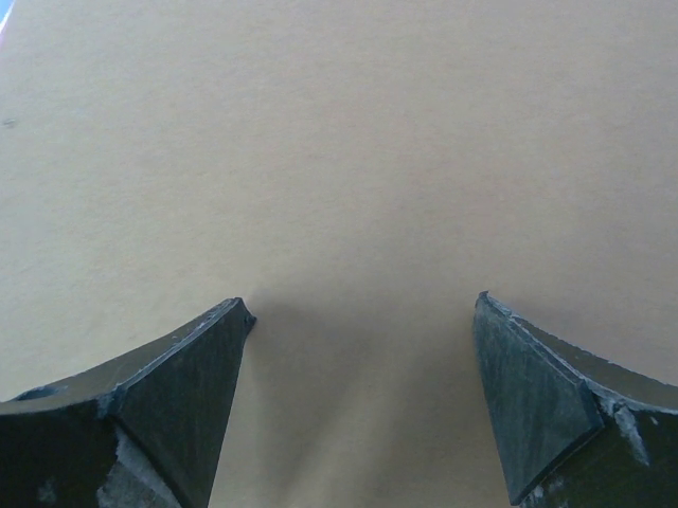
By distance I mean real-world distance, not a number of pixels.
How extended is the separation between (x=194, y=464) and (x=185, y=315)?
5.8 centimetres

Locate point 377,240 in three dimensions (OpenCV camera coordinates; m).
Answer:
(0.013, -0.004, 0.154)

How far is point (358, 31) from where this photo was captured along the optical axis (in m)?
0.181

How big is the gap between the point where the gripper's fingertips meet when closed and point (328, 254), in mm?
20

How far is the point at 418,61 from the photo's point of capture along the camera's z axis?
0.565 feet

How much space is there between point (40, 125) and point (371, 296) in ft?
0.474

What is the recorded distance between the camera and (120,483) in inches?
2.93

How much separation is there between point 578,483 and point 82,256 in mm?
162

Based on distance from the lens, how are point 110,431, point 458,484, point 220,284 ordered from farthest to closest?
point 220,284 → point 458,484 → point 110,431

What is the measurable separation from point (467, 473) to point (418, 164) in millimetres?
101

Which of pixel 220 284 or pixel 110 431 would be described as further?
pixel 220 284

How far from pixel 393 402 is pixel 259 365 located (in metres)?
0.044

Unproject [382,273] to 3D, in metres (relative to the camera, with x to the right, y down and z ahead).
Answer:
(0.015, 0.007, 0.151)

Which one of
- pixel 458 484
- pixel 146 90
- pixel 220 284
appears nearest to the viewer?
pixel 458 484

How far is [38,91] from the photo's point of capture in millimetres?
186

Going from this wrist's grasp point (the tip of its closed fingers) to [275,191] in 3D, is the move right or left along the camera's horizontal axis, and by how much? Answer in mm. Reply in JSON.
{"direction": "left", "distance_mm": 28}

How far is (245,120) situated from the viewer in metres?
0.169

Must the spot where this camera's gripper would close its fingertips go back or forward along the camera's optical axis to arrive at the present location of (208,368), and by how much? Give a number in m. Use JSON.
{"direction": "back", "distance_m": 0.036}

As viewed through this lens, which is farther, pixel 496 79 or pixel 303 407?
pixel 496 79

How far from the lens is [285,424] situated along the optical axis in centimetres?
14.1

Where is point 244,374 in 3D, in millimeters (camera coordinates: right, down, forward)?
(-30, 38, 147)

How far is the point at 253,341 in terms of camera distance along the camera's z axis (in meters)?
0.148

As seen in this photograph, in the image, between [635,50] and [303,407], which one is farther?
[635,50]

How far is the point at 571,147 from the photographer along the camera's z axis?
0.161 meters

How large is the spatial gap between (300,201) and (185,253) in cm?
4.3

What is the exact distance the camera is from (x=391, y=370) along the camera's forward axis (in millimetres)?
143

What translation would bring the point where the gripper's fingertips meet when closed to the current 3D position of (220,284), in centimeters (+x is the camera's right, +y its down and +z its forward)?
(-4.5, -0.7, 0.4)
